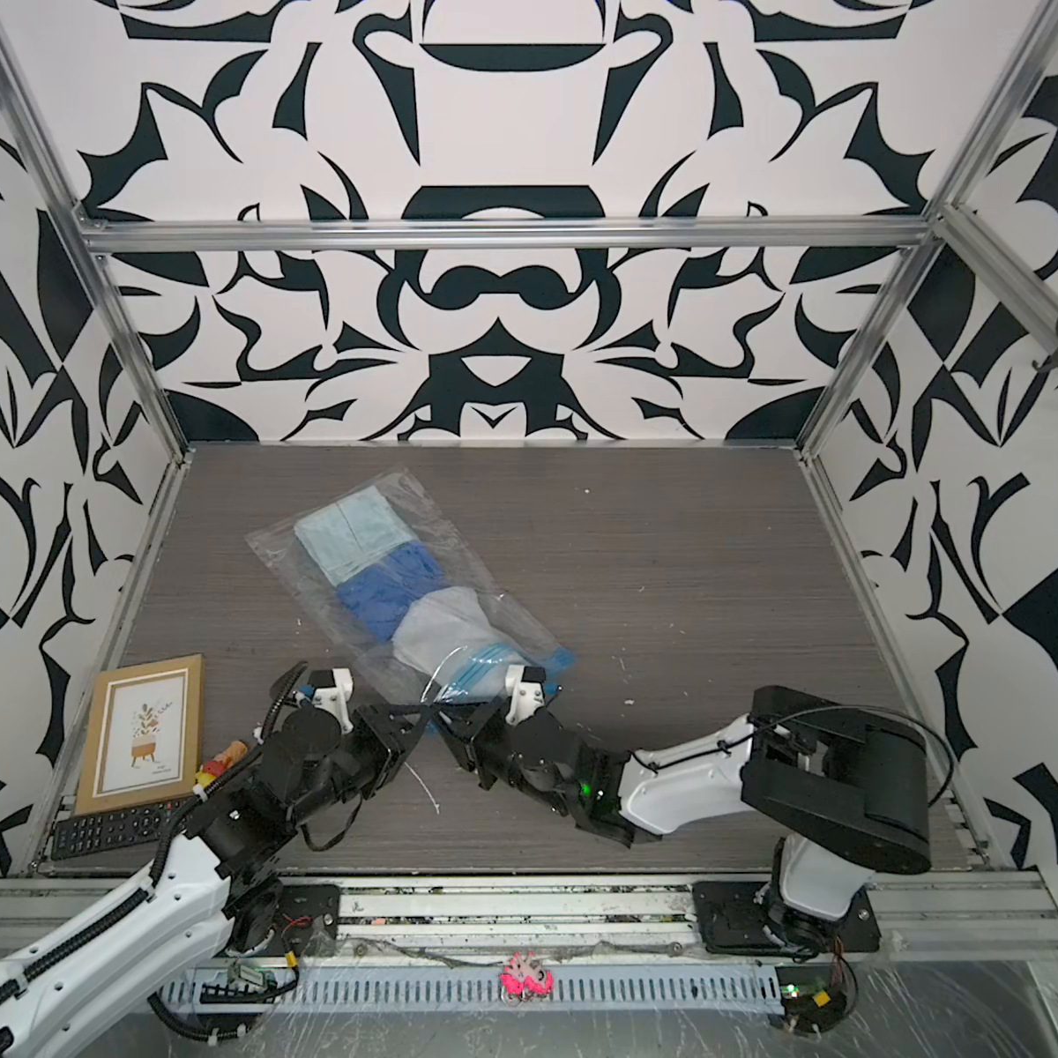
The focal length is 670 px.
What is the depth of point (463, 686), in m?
0.83
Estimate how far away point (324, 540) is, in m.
1.06
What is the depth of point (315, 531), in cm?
106.6
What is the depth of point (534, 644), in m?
0.92
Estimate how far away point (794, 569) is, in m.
1.08
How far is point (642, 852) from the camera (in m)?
0.81
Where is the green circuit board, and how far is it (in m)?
(814, 1000), 0.713 m
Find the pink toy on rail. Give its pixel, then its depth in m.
(520, 975), 0.712 m
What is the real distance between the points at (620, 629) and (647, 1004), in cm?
45.2
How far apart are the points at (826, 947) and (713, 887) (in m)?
0.13
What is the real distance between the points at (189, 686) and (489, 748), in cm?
44.3
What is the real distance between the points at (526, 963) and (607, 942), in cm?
9.5
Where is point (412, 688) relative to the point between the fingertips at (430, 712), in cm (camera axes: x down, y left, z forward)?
-2.8, 2.3, 0.7
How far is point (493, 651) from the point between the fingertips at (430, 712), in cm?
10.7
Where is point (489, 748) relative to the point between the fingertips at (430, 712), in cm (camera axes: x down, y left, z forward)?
1.5, -6.9, -8.4
